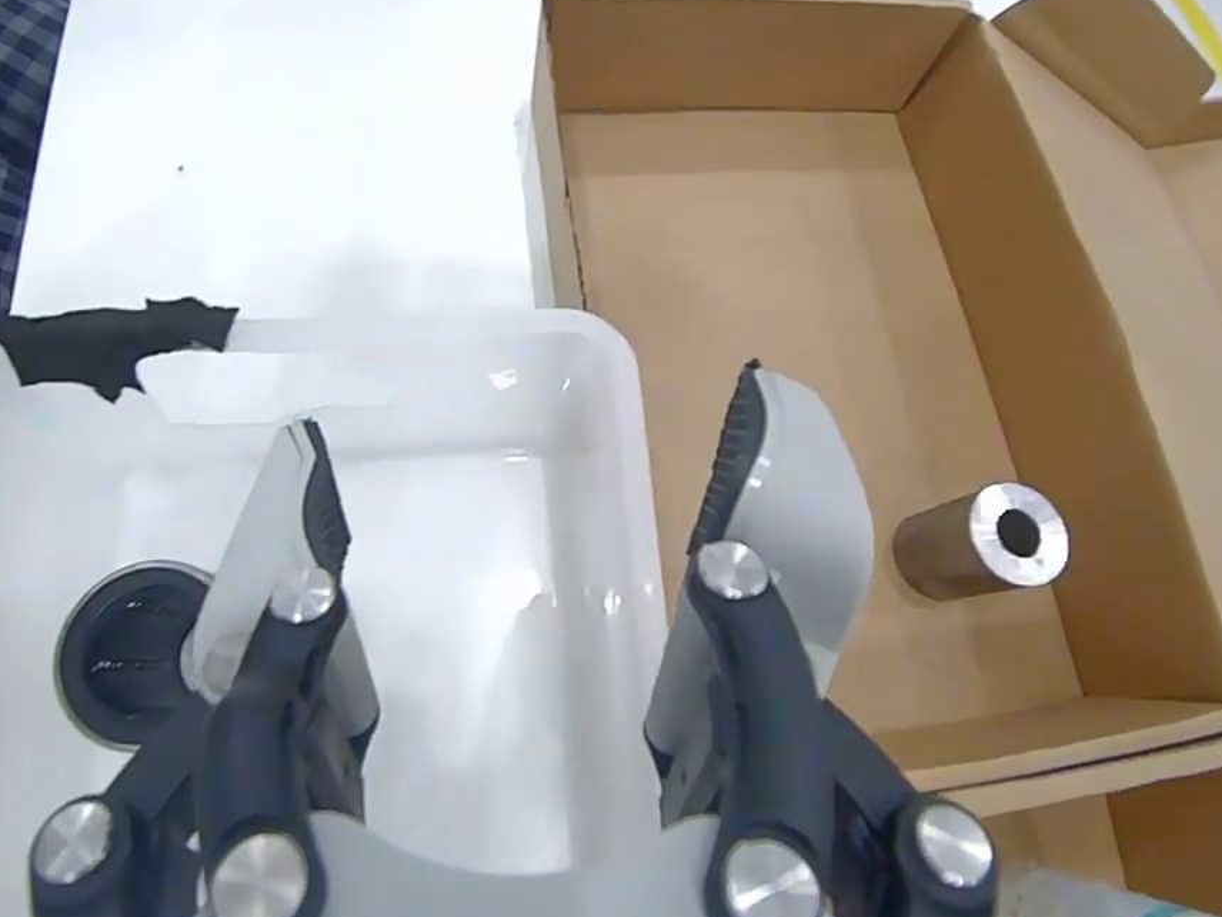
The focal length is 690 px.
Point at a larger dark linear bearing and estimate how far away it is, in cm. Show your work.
Pixel: (122, 680)
Edges: (125, 746), (135, 566)
Size in the image = sqrt((135 - 125)**2 + (746 - 566)**2) = 180 px
True size ~ 4.9 cm
Distance from the camera = focal length * true size / size in the image = 690 * 4.9 / 180 = 18.8 cm
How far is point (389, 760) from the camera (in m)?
0.249
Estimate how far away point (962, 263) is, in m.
0.330
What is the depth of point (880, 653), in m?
0.272
